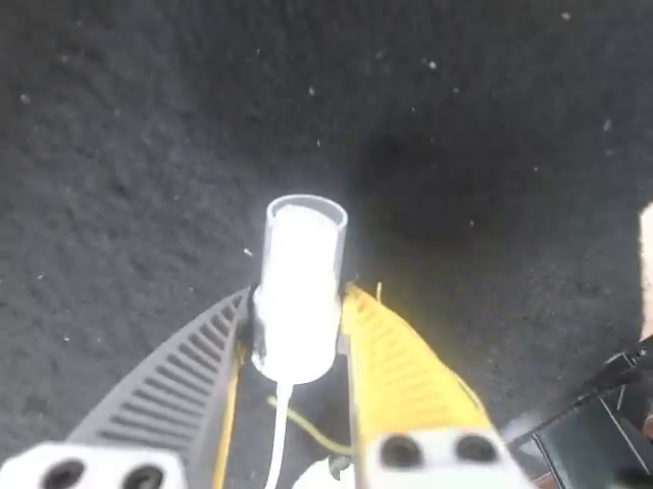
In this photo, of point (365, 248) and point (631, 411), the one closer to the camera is point (365, 248).
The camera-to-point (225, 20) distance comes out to 0.120 metres.
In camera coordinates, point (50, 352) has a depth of 0.181 metres.
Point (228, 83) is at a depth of 0.128 metres.
